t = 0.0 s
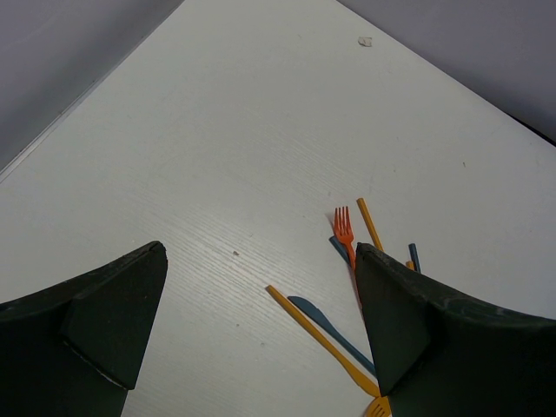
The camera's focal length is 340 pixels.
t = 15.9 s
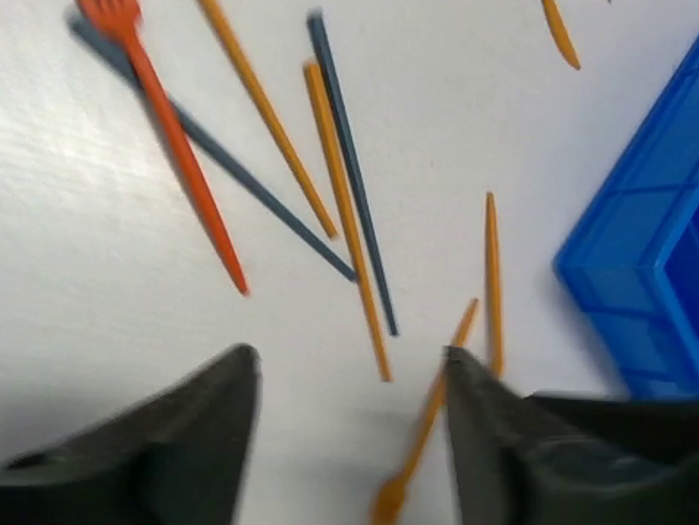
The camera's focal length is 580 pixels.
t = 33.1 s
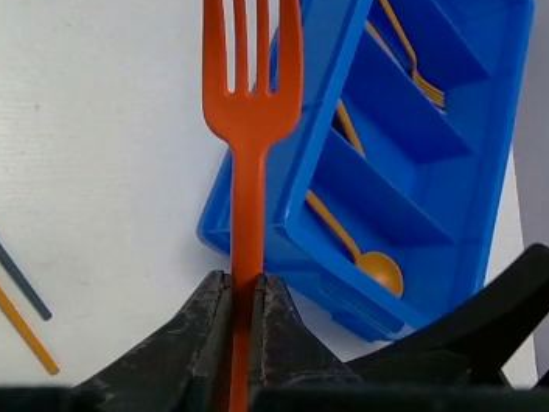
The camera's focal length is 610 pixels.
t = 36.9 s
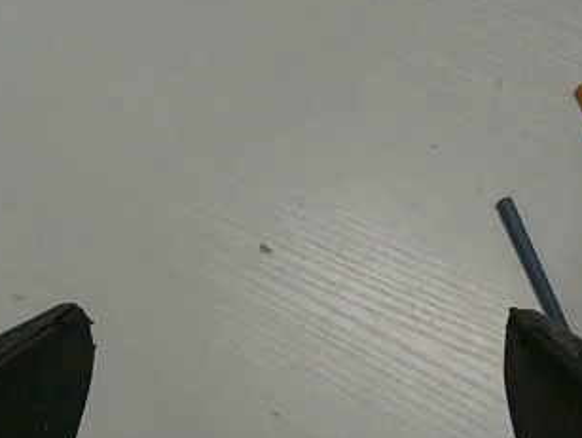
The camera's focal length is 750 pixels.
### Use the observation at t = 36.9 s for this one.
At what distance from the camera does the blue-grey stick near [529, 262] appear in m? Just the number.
0.361

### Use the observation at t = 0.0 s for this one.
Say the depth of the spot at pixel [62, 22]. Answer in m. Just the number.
0.376

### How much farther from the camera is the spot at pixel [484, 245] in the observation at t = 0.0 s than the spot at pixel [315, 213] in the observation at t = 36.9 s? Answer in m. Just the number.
0.134

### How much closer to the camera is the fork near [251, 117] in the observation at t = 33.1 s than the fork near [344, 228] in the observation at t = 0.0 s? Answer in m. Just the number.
0.309

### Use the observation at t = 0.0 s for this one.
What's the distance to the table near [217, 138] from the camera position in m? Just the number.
0.444

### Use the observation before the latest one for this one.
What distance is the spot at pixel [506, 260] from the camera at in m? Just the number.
0.660

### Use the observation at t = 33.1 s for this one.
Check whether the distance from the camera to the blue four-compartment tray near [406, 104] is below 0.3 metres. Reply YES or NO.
NO

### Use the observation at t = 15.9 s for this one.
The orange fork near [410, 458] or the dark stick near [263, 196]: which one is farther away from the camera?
orange fork

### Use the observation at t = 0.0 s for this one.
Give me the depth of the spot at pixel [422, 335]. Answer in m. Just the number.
0.081

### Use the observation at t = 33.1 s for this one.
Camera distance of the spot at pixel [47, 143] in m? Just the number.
0.321

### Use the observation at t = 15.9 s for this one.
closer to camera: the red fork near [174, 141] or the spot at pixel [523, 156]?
red fork near [174, 141]

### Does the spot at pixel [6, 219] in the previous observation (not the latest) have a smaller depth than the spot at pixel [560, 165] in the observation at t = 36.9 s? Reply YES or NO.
YES

